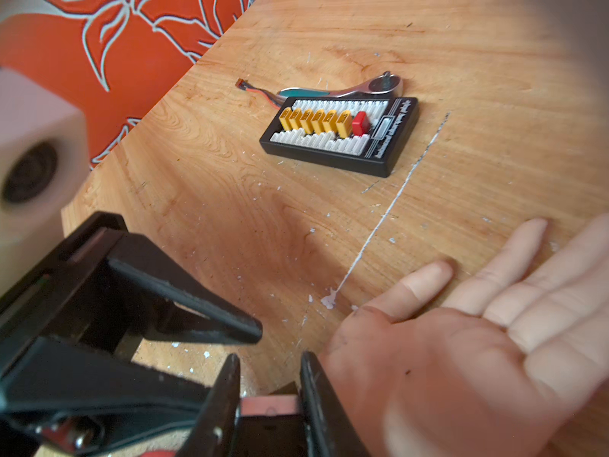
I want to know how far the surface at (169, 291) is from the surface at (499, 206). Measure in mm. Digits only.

201

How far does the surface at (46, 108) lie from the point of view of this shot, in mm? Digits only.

58

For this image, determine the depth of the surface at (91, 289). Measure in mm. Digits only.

99

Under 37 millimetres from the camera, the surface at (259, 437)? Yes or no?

No

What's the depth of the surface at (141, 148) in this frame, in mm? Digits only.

447

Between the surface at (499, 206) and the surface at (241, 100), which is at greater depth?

surface at (241, 100)

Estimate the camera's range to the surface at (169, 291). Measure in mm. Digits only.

107

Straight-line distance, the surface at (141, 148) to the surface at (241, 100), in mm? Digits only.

226

